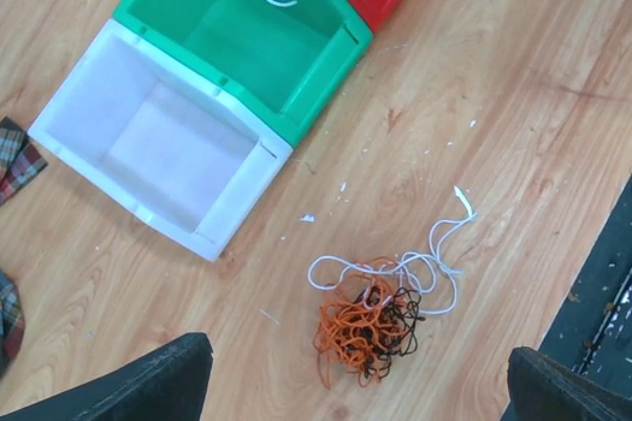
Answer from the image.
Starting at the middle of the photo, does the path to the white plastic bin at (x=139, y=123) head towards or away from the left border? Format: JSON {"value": "towards"}
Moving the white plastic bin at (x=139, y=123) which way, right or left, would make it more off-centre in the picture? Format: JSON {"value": "left"}
